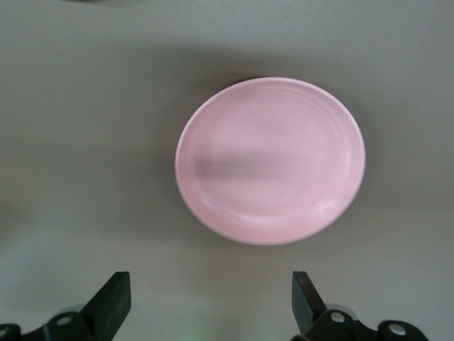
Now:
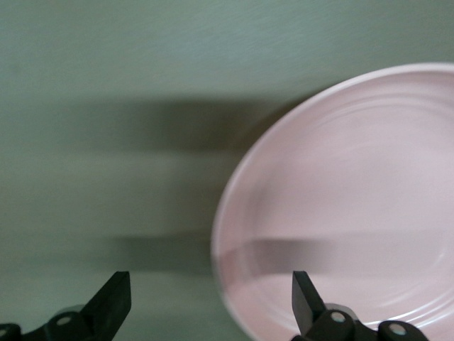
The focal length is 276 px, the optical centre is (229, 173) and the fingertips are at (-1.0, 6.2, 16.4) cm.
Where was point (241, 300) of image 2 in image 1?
[188, 187]
